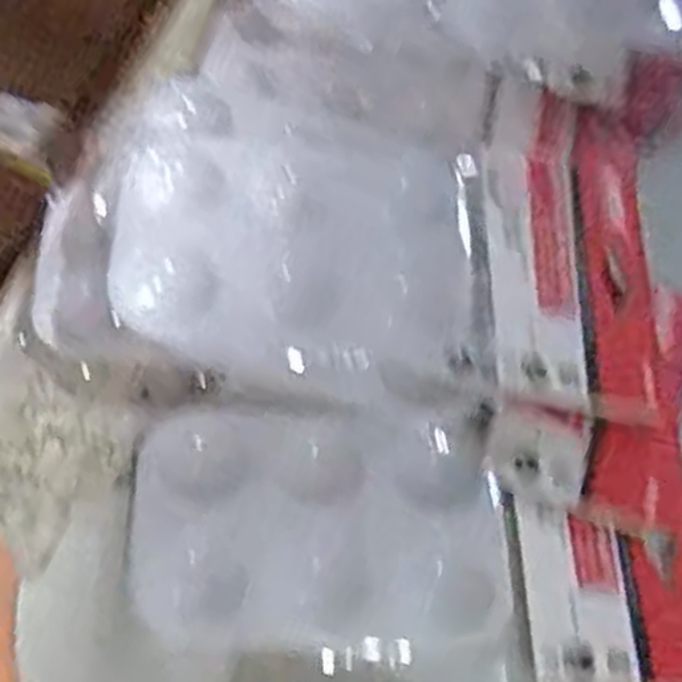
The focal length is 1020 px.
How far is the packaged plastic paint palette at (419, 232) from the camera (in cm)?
38.0
